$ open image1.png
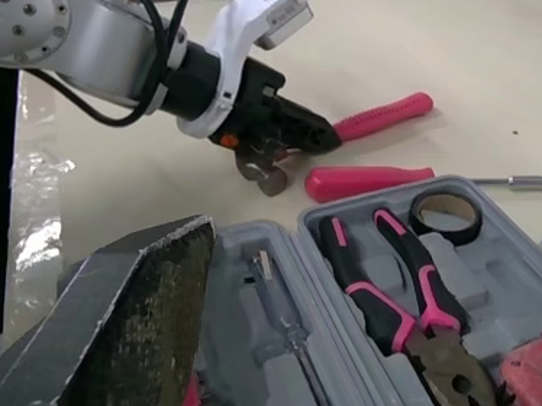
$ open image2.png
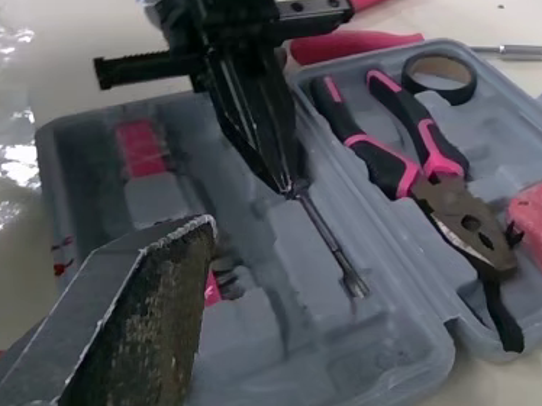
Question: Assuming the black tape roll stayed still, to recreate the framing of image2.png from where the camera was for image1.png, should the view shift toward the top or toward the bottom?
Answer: Toward the bottom.

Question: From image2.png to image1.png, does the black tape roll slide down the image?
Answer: Yes.

